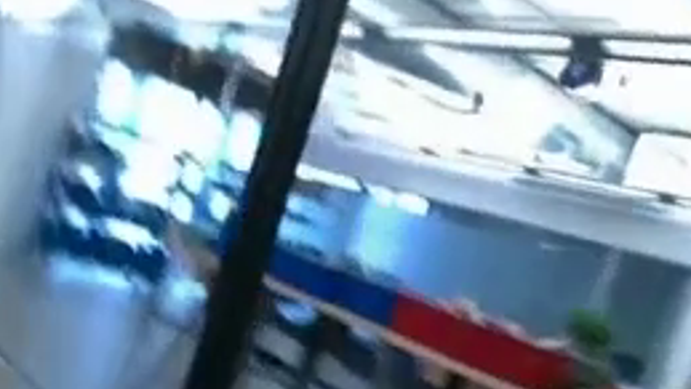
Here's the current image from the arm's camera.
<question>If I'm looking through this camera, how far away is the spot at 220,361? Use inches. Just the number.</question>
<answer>30</answer>
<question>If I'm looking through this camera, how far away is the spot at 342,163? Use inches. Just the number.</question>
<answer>194</answer>
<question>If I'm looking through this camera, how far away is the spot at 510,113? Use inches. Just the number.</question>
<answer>190</answer>
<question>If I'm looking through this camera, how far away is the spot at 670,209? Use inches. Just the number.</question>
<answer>176</answer>
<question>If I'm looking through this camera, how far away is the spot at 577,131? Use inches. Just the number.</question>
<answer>189</answer>
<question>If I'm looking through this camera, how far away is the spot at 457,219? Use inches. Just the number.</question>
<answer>191</answer>
